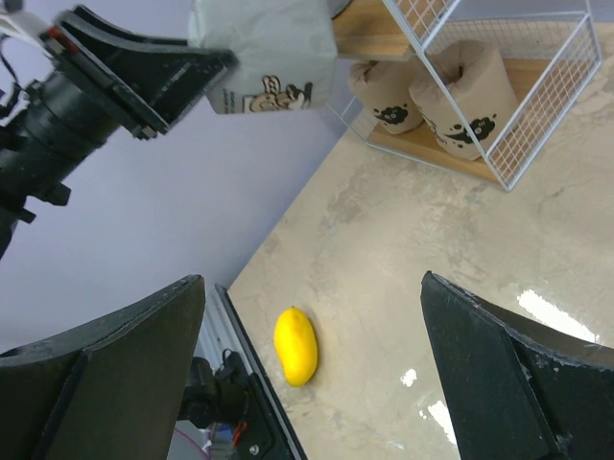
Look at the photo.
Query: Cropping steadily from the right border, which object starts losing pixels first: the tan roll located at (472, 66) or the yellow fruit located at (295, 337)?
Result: the tan roll
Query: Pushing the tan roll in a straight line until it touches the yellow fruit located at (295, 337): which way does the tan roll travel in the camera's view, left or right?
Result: left
